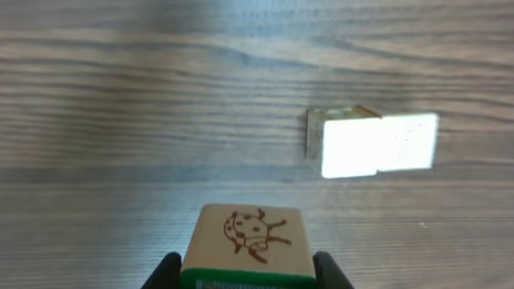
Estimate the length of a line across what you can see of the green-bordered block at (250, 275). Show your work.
Real size ≈ 2.9 cm
Opposite edges: (181, 275), (314, 275)
Apparent size = 314 - 181 = 133 px
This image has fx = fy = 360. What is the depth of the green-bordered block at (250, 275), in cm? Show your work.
Depth = focal length · real size / apparent size = 360 · 2.9 / 133 = 7.8 cm
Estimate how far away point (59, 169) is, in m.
0.197
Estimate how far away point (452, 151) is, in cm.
22.5
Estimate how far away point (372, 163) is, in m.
0.187
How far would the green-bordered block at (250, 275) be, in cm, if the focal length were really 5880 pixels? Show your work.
Depth = focal length · real size / apparent size = 5880 · 2.9 / 133 = 128.2 cm
